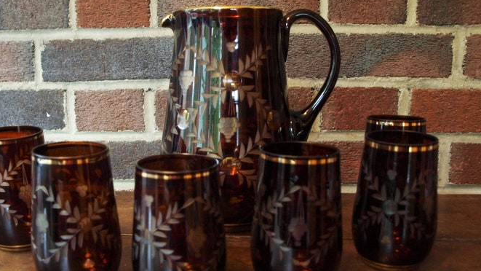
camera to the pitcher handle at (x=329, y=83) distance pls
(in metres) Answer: approx. 0.739 m
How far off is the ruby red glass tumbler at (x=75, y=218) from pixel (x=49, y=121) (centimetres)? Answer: approx. 37.2 cm
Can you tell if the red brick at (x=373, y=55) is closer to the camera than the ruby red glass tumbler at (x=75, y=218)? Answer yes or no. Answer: no
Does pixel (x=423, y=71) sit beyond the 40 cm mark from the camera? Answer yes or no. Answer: yes
